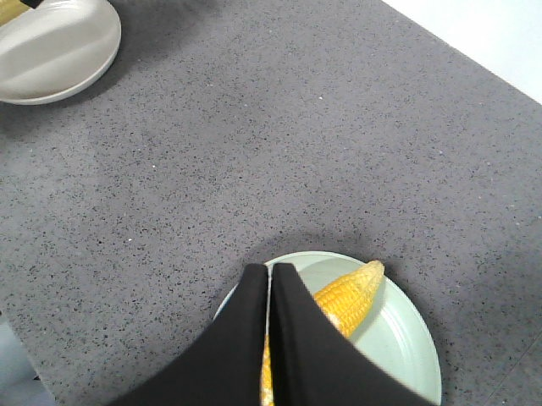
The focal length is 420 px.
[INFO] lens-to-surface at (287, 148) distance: 48.2 centimetres
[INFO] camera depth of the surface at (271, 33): 56.3 centimetres
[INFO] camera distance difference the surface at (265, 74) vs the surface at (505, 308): 13.1 centimetres
